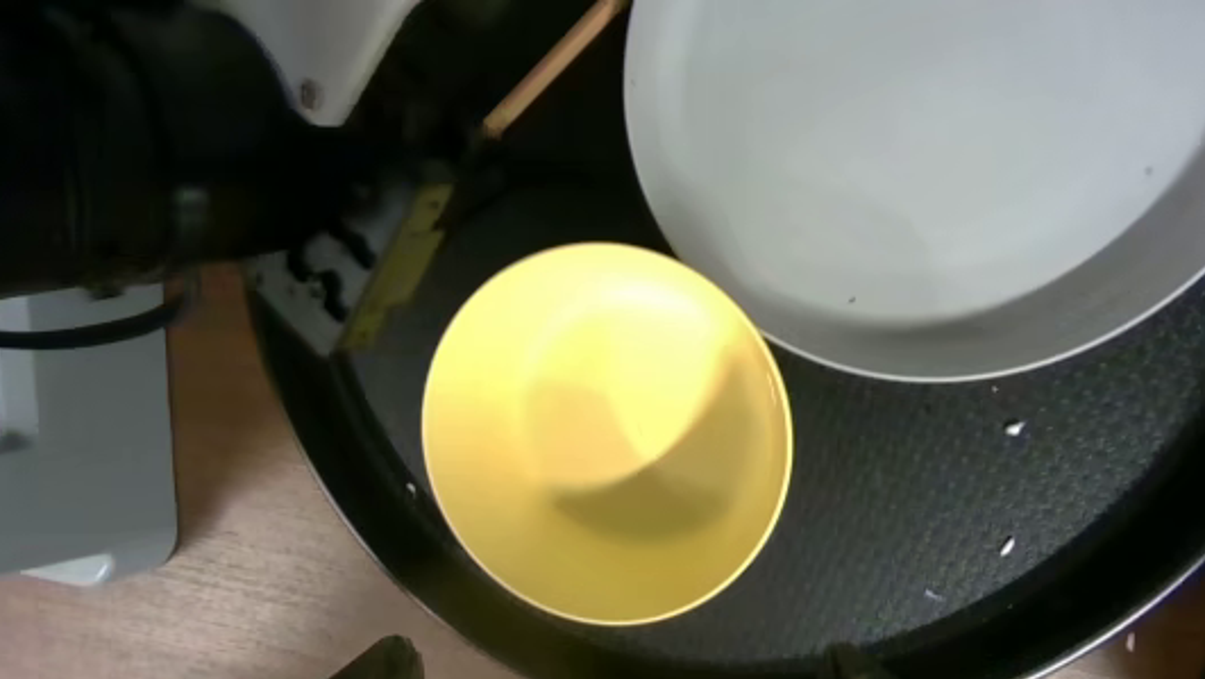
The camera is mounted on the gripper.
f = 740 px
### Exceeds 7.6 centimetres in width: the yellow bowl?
Yes.

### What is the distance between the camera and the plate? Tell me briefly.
That's 22.9 centimetres.

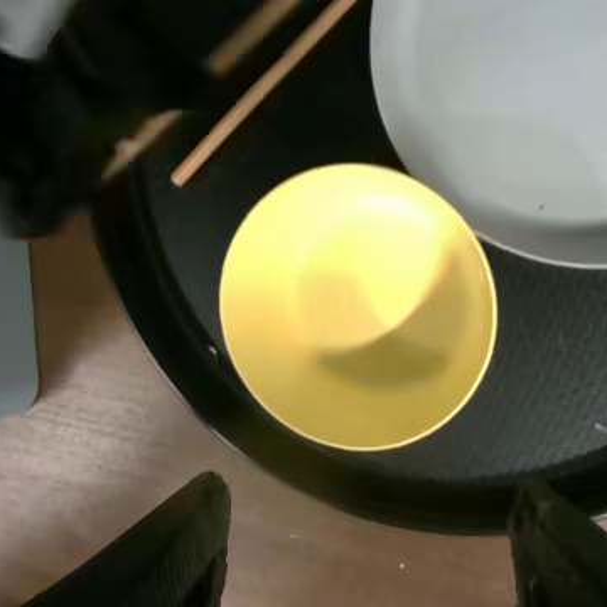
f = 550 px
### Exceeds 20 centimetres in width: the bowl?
No.

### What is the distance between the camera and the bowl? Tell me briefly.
That's 27.4 centimetres.

